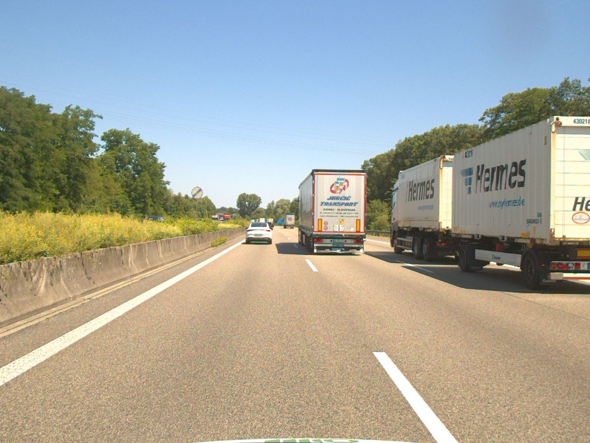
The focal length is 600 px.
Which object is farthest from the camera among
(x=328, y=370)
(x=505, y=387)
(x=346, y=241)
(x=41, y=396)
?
(x=346, y=241)

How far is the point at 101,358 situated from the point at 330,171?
69.2 feet

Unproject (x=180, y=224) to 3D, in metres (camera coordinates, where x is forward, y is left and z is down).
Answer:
(29.16, 5.63, 0.15)

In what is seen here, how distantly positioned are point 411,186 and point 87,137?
2387 inches

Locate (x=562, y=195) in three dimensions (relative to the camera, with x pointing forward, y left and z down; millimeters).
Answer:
(12964, -5769, -537)

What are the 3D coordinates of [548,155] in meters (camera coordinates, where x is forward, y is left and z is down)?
(13.81, -5.82, -1.43)

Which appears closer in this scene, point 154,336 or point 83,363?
point 83,363

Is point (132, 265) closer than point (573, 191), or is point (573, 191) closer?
point (573, 191)

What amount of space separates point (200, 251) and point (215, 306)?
62.2 feet

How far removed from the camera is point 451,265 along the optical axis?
873 inches

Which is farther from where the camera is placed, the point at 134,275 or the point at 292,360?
the point at 134,275

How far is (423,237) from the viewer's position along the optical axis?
2500 centimetres

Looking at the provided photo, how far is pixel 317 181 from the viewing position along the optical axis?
1072 inches

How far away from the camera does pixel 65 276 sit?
11.3 m

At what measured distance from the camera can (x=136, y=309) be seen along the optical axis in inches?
404

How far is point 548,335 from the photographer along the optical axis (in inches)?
330

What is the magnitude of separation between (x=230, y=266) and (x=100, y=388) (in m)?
15.2

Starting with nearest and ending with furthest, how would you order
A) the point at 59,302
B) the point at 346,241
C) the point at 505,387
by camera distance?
the point at 505,387 → the point at 59,302 → the point at 346,241

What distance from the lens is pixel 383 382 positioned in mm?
5783

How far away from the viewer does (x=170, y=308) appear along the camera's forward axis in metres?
10.4

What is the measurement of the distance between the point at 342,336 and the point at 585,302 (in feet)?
21.7

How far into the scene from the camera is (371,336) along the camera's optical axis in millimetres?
8229

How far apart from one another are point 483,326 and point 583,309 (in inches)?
126
